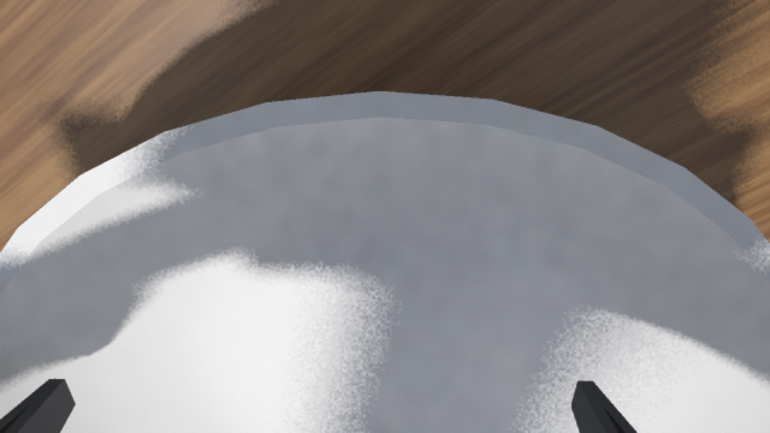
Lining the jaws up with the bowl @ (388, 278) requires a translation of 1 cm to the right and 1 cm up.
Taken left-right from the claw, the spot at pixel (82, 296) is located 4 cm to the left.
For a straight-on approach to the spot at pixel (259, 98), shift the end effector 1 cm to the left and 4 cm up.
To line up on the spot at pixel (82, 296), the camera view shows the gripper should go up.
